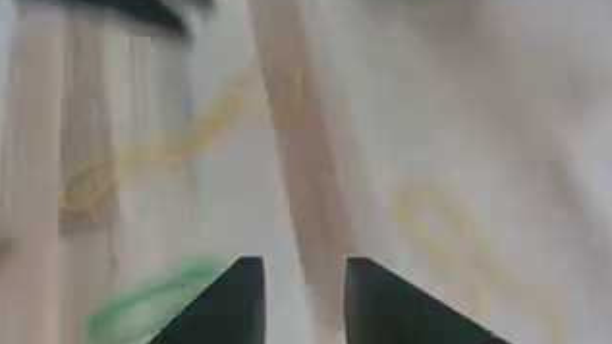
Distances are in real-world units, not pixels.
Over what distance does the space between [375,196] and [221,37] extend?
15.0cm

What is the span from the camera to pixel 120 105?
0.38 metres

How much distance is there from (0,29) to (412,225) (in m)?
0.33

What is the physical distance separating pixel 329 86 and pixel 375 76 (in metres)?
0.03

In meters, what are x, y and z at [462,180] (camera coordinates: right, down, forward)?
(0.073, 0.004, 0.306)

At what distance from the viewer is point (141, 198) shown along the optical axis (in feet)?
1.11

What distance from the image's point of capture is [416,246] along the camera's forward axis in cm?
29.4

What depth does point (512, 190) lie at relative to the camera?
299mm

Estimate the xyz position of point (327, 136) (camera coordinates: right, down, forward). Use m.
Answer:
(0.010, -0.019, 0.334)

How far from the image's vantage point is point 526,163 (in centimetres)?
30.4

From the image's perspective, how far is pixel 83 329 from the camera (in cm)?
30.5

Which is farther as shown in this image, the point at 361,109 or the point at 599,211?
the point at 361,109

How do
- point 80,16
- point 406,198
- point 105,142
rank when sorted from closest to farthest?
1. point 406,198
2. point 105,142
3. point 80,16

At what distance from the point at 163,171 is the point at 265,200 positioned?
6.5cm

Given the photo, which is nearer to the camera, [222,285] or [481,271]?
[222,285]

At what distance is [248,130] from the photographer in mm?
347

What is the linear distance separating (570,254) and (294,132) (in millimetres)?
145

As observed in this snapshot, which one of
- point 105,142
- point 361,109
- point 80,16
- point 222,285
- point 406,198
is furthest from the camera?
point 80,16

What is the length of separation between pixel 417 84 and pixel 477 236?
0.09 metres

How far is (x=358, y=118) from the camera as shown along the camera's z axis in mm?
336

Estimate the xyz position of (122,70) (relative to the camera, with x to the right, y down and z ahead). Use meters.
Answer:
(-0.117, -0.065, 0.391)

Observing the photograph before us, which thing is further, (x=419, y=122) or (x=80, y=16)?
(x=80, y=16)

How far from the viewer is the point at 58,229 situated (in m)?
0.34
